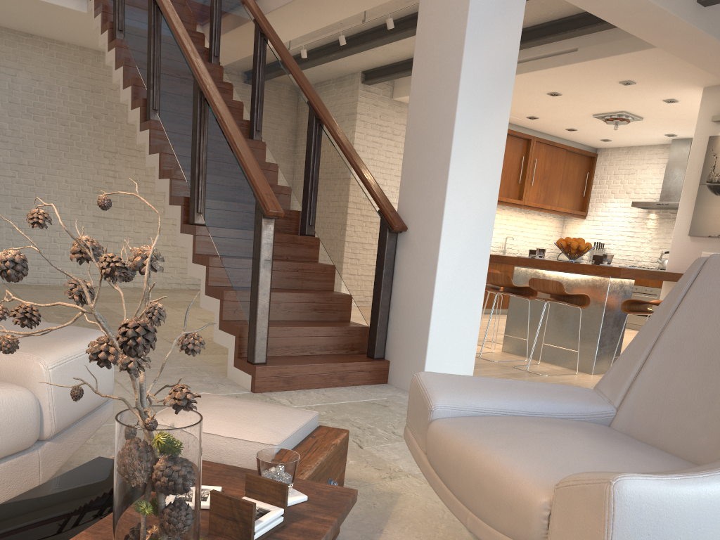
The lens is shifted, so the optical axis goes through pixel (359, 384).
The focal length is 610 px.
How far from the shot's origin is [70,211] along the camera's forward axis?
772cm

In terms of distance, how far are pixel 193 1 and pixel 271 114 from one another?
2282 mm

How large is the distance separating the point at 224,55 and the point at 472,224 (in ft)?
11.5

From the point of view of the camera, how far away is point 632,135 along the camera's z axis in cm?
903

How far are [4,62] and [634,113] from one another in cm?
755

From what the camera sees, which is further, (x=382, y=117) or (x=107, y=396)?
(x=382, y=117)

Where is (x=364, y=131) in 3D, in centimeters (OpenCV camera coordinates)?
(6, -335, 812)

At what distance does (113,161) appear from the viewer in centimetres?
786

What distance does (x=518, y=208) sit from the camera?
33.4 ft

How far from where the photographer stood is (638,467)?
1572mm

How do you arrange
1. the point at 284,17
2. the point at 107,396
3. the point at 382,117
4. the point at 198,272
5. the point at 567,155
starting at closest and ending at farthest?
the point at 107,396
the point at 198,272
the point at 284,17
the point at 382,117
the point at 567,155

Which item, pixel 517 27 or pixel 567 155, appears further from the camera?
pixel 567 155

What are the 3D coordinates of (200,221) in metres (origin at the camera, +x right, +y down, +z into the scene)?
(-1.10, -1.13, 4.24)

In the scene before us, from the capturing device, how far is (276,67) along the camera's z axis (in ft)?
16.5

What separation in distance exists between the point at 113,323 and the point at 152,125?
68.1 inches

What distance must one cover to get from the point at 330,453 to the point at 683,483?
87 cm

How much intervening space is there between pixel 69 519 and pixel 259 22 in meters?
5.09

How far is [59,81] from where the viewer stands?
24.0 feet

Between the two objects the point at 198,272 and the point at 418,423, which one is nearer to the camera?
the point at 418,423

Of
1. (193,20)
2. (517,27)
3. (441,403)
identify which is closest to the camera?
(441,403)

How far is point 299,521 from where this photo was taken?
1.19m

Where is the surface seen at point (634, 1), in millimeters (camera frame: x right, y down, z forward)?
(1933, -2693, 4315)

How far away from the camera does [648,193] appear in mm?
9666
